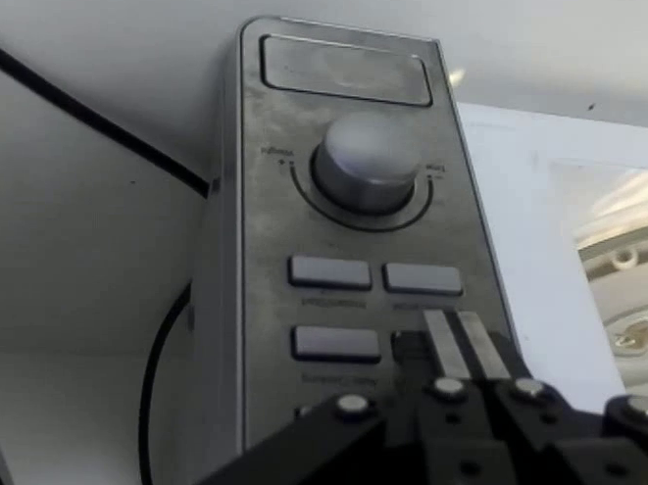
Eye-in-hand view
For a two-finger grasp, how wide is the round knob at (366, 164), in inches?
approximately 1.2 inches
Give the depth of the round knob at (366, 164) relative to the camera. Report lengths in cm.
approximately 19.6 centimetres
